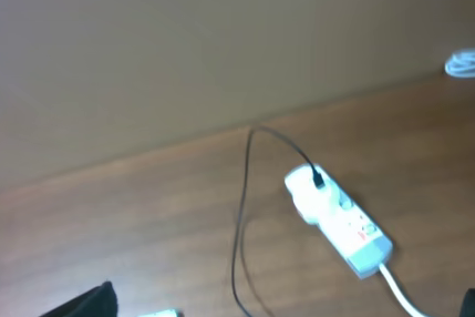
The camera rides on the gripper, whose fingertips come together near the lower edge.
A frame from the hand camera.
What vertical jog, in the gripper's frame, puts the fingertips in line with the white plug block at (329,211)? down 204 millimeters
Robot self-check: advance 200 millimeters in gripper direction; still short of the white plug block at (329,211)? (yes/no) yes
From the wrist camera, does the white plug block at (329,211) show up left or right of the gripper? right
